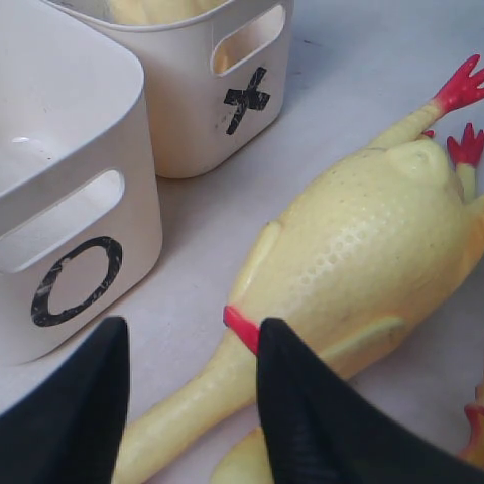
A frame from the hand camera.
Operator: Along the gripper's pointing direction, how far is the fingertip plane from the red chicken feet at [460, 91]?
Robot: 0.205 meters
Operator: Is the tool tip left of the red chicken feet at [460, 91]? True or false?
Robot: true
Operator: vertical offset, wrist-cam image, gripper line to the red chicken feet at [460, 91]
Robot: up: 0.039 meters
